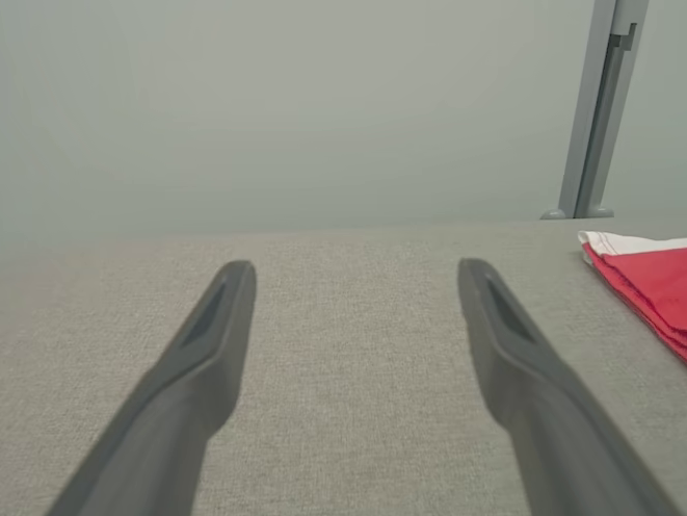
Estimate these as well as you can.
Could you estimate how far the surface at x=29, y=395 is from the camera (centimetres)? 28.4
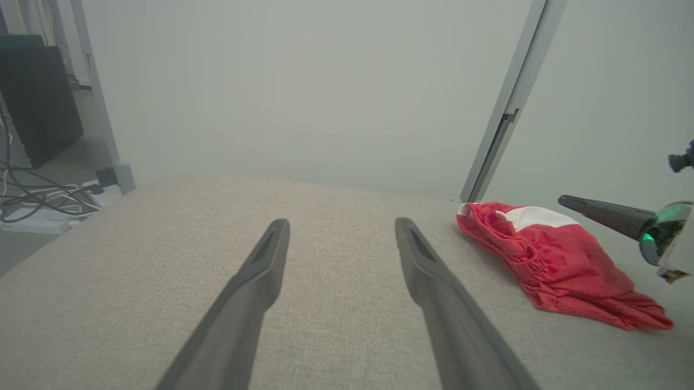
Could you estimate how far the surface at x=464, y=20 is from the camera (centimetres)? 55.0
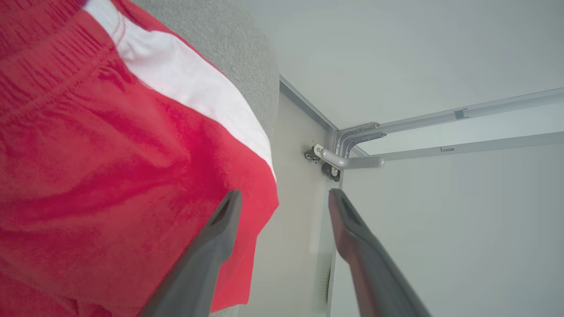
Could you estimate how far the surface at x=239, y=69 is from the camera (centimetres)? 24.3
